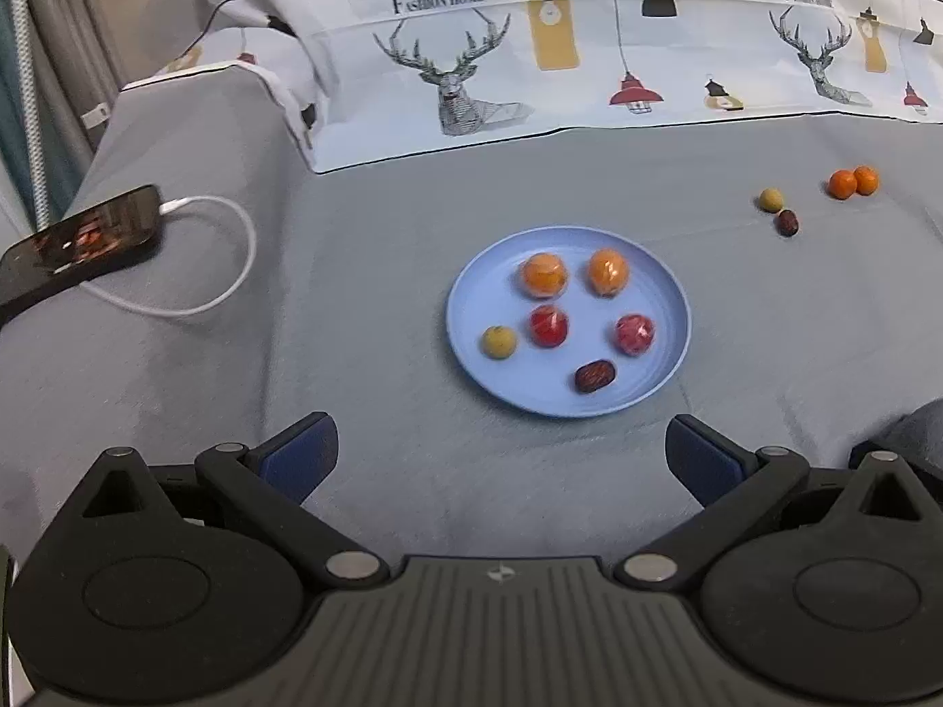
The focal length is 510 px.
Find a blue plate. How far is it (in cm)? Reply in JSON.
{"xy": [487, 294], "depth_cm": 43.8}
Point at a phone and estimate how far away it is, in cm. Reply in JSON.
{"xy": [117, 233], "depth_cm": 27.7}
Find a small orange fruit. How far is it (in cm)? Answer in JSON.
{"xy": [843, 184], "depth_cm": 51.0}
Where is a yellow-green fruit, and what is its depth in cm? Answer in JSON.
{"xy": [499, 340], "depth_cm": 39.1}
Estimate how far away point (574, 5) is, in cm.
62.9
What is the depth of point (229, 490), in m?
0.07
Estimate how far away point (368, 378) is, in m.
0.40
